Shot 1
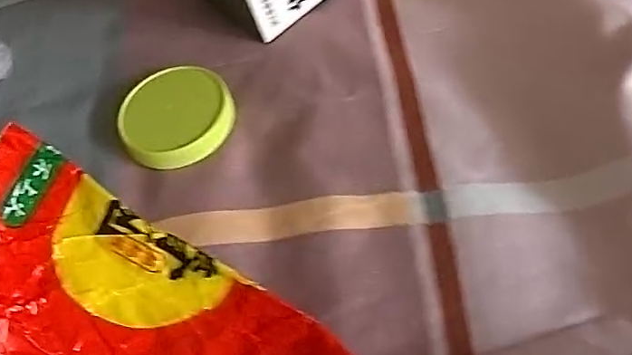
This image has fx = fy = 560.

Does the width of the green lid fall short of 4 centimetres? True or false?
false
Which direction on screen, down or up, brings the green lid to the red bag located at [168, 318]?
down
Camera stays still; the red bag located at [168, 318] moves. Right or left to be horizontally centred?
right
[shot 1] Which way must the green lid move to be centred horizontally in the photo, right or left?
right
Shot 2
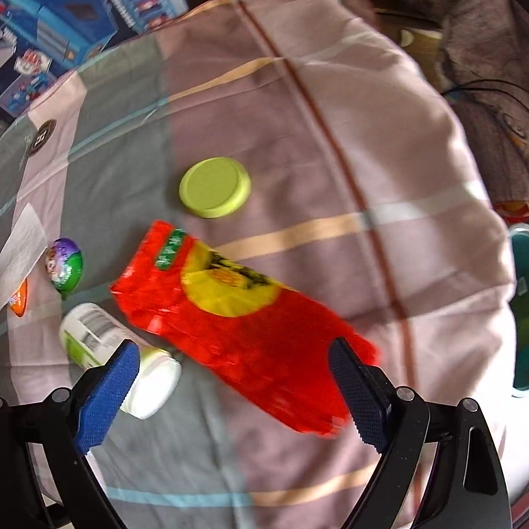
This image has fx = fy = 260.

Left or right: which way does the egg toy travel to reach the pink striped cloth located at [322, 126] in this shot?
right
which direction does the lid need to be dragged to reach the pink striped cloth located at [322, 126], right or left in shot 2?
right
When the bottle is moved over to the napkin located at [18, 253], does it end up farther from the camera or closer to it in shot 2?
farther
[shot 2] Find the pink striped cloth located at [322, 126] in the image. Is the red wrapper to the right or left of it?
left
